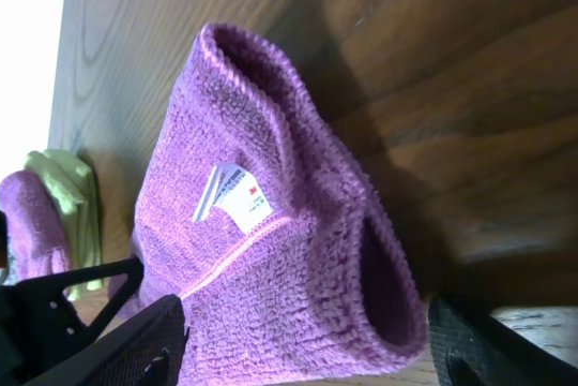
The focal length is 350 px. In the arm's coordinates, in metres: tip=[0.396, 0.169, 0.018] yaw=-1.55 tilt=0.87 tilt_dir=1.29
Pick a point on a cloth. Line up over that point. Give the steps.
Cloth: at (305, 312)
Where the gripper would land: (301, 318)
Error right in the picture ≈ 0.001 m
Error up in the picture ≈ 0.002 m
Picture right, in the arm's axes = (cos(yaw), sin(yaw)) = (cos(-1.55), sin(-1.55)) = (0.021, -1.000)
Picture up, in the arm's axes = (-sin(yaw), cos(yaw)) = (1.000, 0.021)
Move = error right · picture right + error up · picture up = 0.001 · (0.021, -1.000) + 0.002 · (1.000, 0.021) = (0.002, -0.001) m
Target = tip + move = (0.396, 0.169) + (0.002, -0.001) = (0.398, 0.168) m
Distance to move = √(0.002² + (-0.001)²) = 0.002 m
Lined up before the move (within 0.02 m)? 0.002 < 0.02, so yes
